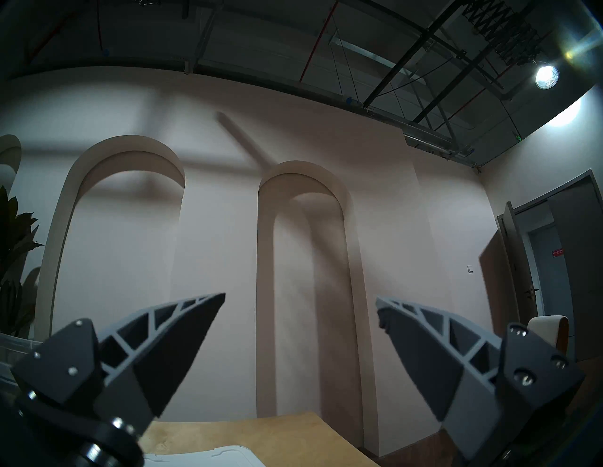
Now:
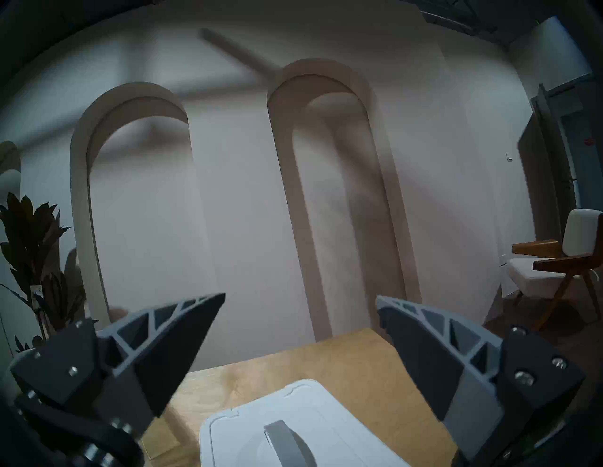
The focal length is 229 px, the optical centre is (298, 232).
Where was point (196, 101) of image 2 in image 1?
[197, 170]
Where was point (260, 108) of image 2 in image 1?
[251, 192]
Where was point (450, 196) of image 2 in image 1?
[410, 299]
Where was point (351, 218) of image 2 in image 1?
[316, 307]
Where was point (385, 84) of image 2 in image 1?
[362, 193]
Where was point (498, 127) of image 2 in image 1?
[461, 241]
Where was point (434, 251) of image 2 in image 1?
[393, 352]
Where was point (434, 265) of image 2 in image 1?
[392, 366]
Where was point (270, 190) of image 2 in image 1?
[243, 264]
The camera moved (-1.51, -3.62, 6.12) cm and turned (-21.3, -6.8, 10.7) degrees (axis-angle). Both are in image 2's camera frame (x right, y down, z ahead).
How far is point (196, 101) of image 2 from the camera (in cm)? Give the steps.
In image 1: (197, 170)
Lens distortion: too large to triangulate
Depth ≈ 131.6 cm
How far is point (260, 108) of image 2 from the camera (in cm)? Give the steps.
In image 1: (251, 192)
Lens distortion: small
With the camera's turn undone = (251, 192) rotated by (21.3, 6.8, -10.7) degrees = (258, 104)
Parallax in y = 104 − 108 = -4 px, too small to triangulate
Depth ≈ 138.7 cm
